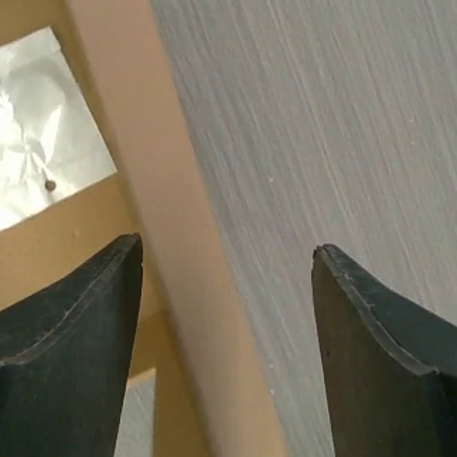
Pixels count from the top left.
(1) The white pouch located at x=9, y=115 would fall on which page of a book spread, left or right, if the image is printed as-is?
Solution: left
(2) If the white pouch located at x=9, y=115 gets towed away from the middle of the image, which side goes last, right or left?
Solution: right
